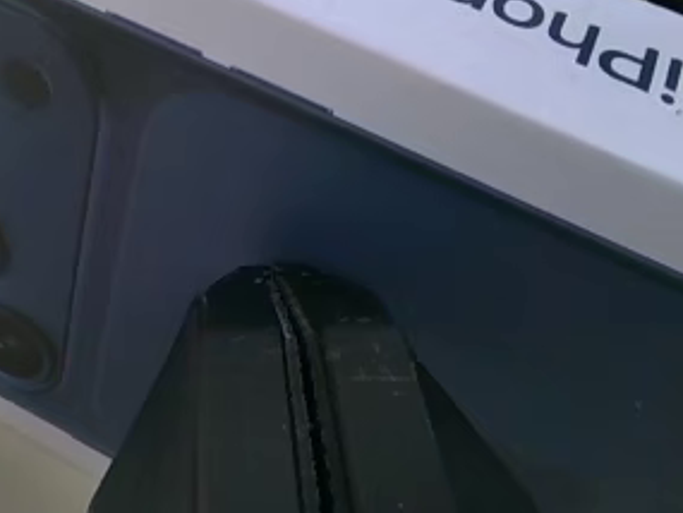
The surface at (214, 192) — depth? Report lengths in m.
0.097 m
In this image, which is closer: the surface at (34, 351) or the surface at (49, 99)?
The surface at (49, 99)
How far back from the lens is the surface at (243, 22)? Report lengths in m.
0.084 m
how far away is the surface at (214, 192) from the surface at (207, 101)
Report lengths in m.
0.011 m
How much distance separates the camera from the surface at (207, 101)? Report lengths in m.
0.091 m
